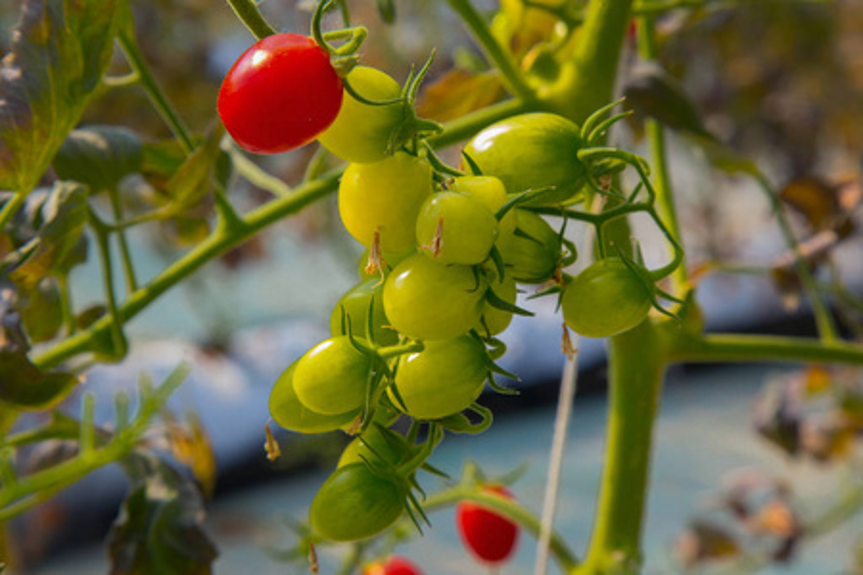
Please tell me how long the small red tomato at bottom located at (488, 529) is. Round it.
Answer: 3 cm
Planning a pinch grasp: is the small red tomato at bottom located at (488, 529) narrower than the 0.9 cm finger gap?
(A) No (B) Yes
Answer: A
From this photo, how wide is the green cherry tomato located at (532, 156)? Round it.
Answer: 2 cm
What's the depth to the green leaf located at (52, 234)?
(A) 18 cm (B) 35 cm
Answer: B
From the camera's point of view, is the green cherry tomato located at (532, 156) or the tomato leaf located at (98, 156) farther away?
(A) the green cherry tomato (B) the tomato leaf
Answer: B
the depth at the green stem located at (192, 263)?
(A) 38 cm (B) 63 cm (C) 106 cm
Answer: A
